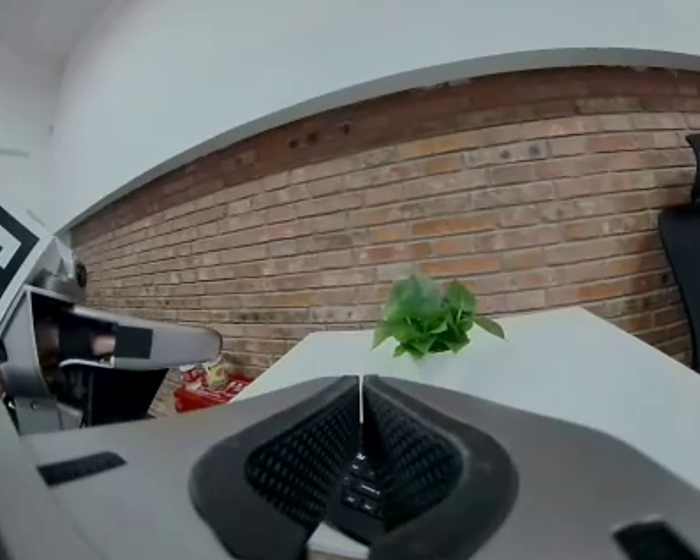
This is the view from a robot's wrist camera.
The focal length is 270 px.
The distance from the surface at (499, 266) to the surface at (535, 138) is 367 millimetres.
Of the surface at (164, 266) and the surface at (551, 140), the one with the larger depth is the surface at (164, 266).
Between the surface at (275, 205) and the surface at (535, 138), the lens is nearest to the surface at (535, 138).
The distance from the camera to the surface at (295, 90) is 629 millimetres.
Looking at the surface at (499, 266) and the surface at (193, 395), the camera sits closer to the surface at (499, 266).
